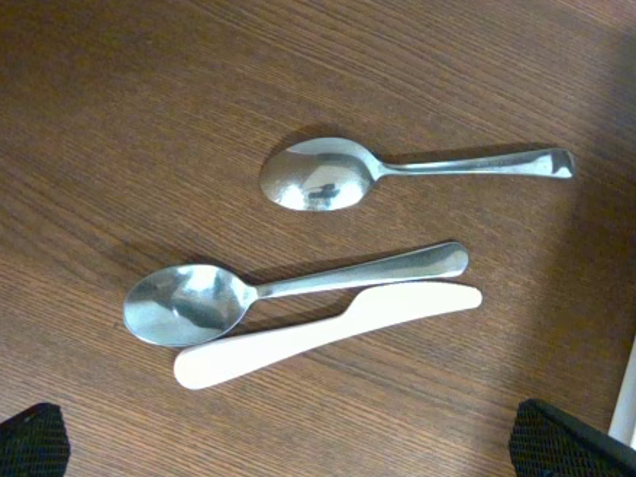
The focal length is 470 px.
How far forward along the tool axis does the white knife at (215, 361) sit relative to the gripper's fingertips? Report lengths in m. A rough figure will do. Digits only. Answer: 0.13
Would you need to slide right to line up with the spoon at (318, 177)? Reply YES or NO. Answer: YES.
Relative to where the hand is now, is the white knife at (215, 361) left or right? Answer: left
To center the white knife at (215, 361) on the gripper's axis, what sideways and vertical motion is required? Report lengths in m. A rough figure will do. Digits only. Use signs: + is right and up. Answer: -0.04, -0.08
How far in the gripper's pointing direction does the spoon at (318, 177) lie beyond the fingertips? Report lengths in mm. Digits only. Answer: 188
